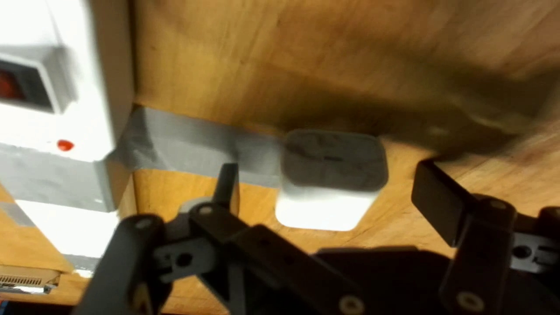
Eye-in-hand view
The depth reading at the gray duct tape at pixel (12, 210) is 0.23 meters.
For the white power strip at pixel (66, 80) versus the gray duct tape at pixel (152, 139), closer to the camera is the white power strip.
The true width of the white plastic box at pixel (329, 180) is 0.04 meters.
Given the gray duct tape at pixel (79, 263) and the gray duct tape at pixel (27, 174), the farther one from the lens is the gray duct tape at pixel (79, 263).
